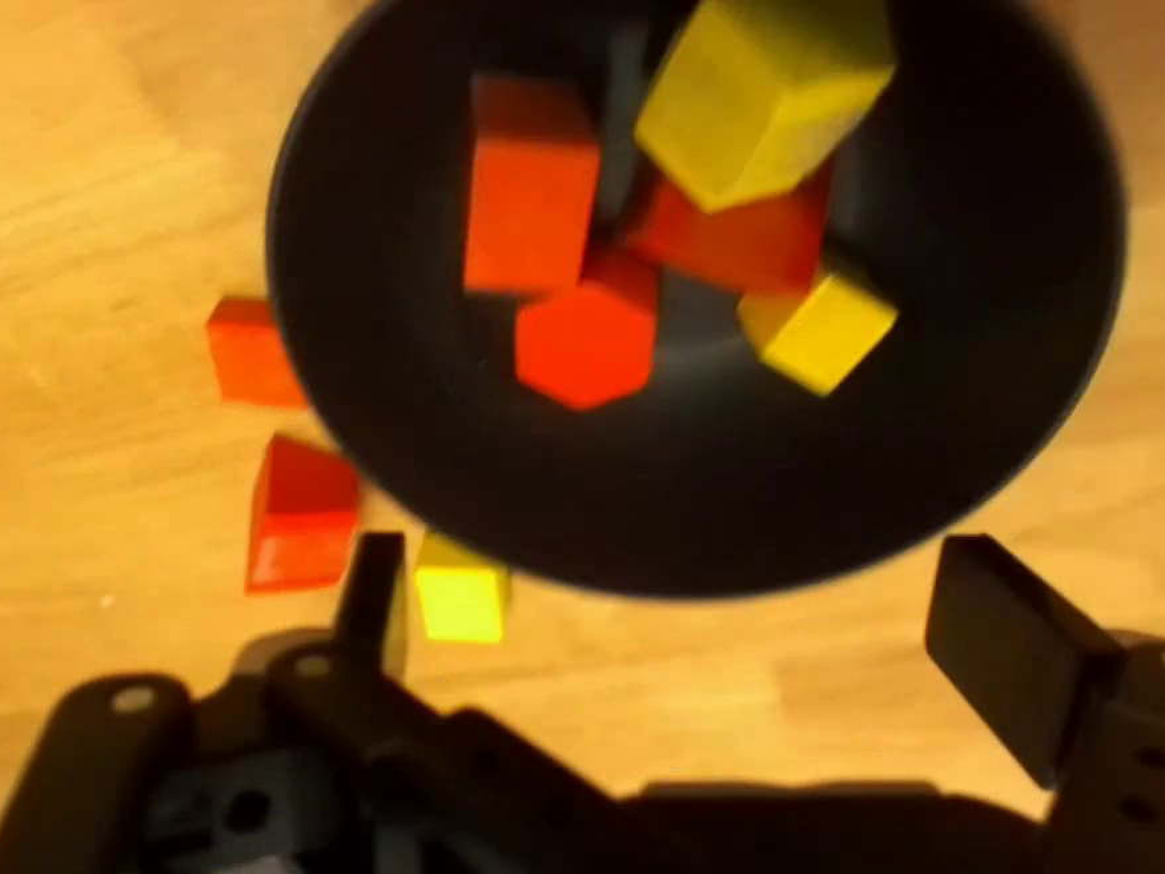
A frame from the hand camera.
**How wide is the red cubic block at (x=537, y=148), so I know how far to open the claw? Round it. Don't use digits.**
three centimetres

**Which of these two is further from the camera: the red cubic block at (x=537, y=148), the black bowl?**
the black bowl

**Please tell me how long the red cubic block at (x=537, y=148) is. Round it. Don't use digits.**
five centimetres

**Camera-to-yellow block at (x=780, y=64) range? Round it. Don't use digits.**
eighteen centimetres

